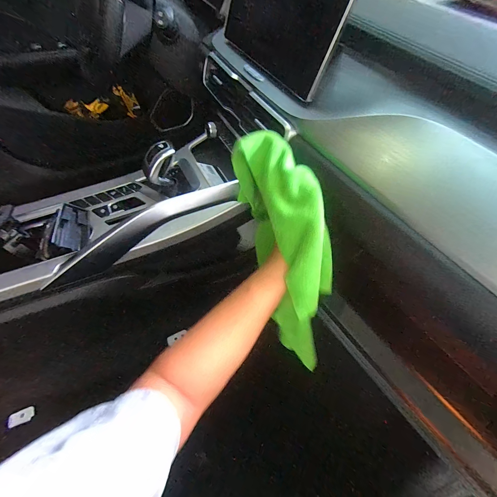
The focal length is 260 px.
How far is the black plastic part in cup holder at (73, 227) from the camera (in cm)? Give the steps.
Edges: (71, 204), (71, 251)
Real size ≈ 8.1 cm
Apparent size = 251 - 204 = 47 px
Distance from the camera = focal length * real size / apparent size = 260 * 8.1 / 47 = 44.8 cm
